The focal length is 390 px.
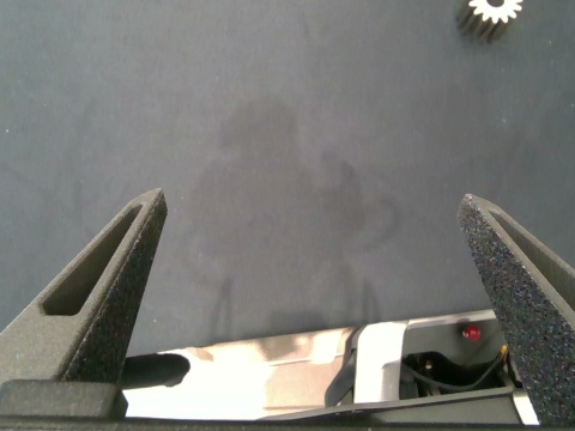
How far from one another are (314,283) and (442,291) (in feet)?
0.316

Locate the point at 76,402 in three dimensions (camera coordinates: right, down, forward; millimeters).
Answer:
(-32, 28, 58)

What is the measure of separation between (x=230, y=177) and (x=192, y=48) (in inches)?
4.78

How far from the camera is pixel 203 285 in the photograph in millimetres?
293

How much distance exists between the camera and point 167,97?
32.2 centimetres

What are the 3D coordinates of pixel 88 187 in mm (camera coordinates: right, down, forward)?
(-160, -23, 307)

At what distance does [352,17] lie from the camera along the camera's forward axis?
33.7 centimetres

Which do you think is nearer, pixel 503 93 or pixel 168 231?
pixel 168 231

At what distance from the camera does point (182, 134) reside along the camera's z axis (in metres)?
0.316

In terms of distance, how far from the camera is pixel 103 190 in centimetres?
30.6

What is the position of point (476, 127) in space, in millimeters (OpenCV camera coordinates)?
(153, -72, 318)

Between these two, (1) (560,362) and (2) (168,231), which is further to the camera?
(2) (168,231)

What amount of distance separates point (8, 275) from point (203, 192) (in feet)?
0.532

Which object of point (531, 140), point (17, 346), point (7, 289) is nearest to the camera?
point (17, 346)

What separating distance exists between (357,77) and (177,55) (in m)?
0.154

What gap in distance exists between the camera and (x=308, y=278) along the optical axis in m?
0.294

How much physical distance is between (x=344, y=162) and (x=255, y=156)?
2.80 inches

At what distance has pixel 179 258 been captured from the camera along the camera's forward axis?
0.297m

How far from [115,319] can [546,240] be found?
1.054 ft

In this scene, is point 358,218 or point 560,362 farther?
point 358,218

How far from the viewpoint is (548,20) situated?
335 millimetres

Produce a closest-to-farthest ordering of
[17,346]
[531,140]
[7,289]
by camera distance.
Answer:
[17,346] → [7,289] → [531,140]

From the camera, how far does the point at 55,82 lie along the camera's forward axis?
324mm
